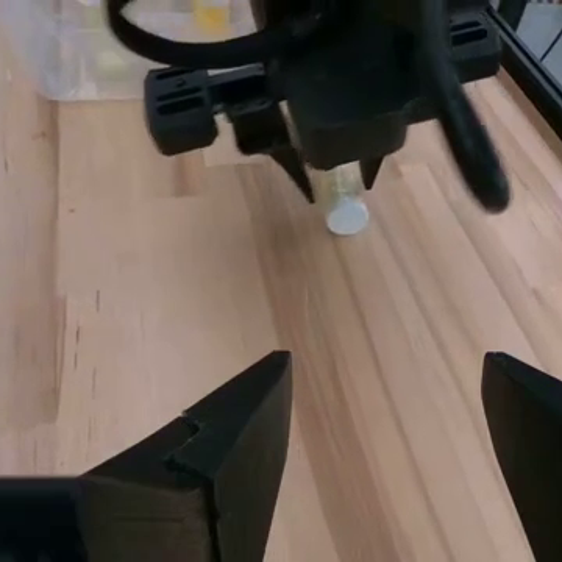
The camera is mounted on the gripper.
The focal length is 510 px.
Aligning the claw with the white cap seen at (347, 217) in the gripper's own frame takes 1.1 cm left and 2.2 cm down.
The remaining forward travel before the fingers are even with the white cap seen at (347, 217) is 24.0 cm.
